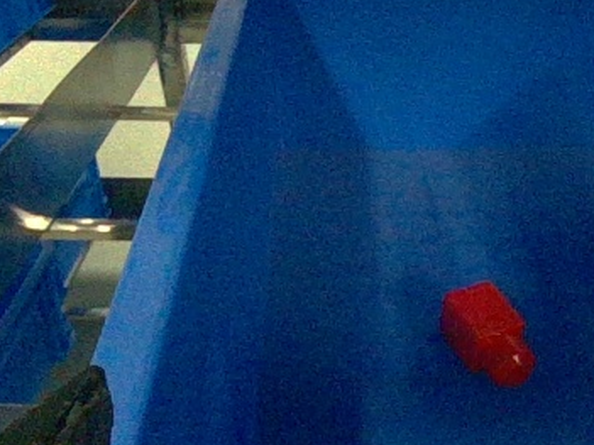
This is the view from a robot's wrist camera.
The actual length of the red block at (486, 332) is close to 6.3cm.
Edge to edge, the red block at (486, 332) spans 4.2cm.
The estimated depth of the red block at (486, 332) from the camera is 36.8cm.
